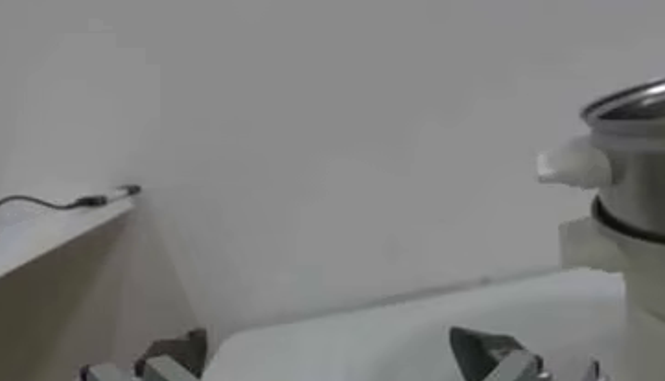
The distance between the lens and the point at x=273, y=321 is 81.3 cm.
The estimated depth of the point at x=358, y=72 from the camera is 73.7 cm.
The point at x=319, y=319 lies at roughly 77.8 cm from the camera.
The straight-line distance between the point at x=41, y=85 and the point at x=186, y=269 is 31.2 cm.
